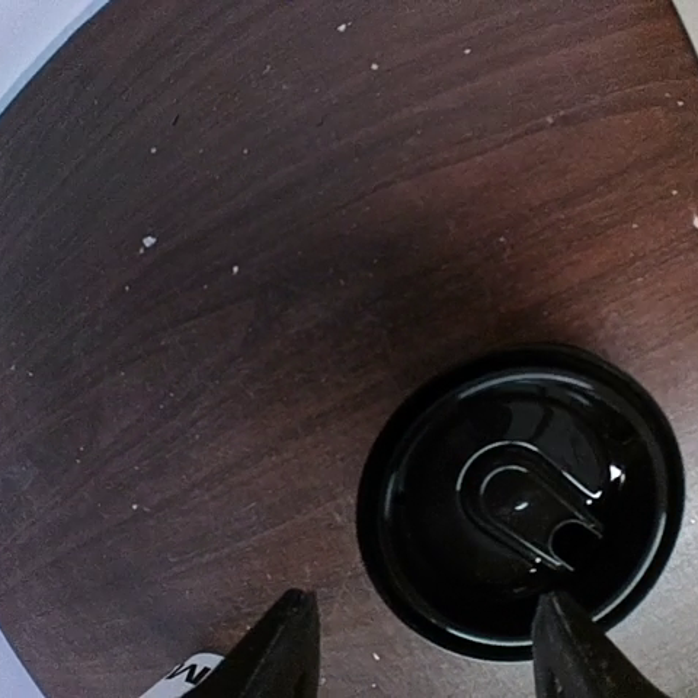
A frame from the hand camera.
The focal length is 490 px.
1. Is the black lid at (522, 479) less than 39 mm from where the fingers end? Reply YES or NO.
NO
